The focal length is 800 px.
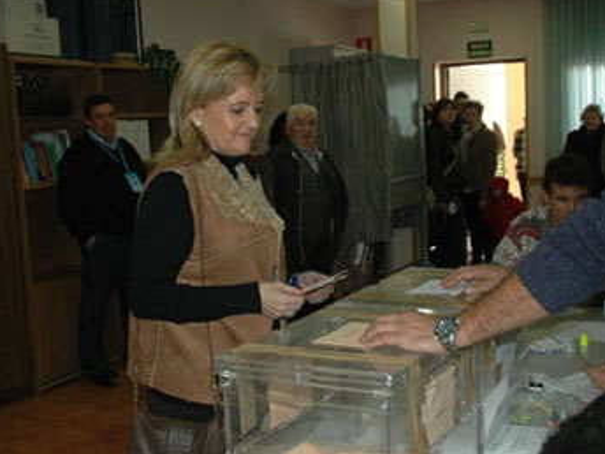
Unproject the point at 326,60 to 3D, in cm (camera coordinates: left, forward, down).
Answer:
(-20, 696, -145)

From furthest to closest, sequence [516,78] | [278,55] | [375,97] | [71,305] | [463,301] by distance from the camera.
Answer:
[516,78], [278,55], [375,97], [71,305], [463,301]

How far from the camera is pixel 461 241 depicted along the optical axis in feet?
23.5

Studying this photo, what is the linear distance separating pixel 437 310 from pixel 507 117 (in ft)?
31.9

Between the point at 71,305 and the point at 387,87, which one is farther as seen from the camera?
the point at 387,87

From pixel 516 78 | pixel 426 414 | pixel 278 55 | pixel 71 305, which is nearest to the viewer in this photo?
pixel 426 414

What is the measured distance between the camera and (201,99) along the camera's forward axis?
185 cm

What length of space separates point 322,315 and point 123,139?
3.51m

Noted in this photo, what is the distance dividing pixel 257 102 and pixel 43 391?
130 inches

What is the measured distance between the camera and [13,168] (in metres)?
4.32

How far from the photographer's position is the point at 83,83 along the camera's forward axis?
4973 millimetres

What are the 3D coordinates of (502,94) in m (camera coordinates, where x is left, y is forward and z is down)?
(-2.65, 10.81, -1.78)

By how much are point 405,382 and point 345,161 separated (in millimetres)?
5642

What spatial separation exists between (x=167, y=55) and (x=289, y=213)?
1550mm

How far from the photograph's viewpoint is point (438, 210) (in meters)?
7.16

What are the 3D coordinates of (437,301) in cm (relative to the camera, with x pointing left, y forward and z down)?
(-29, 173, 16)

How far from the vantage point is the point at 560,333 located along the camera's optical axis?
2456mm

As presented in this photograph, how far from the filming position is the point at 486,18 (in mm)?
9514

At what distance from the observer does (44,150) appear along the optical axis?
4.79 metres

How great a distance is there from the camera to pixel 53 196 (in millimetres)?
5176

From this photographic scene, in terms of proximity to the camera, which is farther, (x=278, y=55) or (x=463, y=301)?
(x=278, y=55)

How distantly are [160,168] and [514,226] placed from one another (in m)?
1.68

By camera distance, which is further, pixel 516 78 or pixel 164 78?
pixel 516 78
